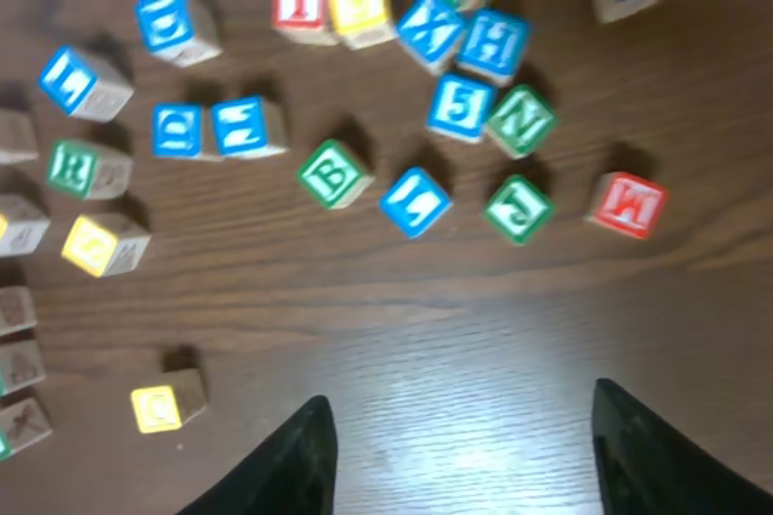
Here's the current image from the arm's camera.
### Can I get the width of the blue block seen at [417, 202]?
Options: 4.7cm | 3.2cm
3.2cm

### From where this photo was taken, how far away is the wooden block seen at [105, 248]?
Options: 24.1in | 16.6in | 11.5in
11.5in

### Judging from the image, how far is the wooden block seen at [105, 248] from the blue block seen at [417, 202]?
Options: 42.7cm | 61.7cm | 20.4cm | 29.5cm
20.4cm

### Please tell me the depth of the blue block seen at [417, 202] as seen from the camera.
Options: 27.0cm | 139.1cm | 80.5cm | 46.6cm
27.0cm

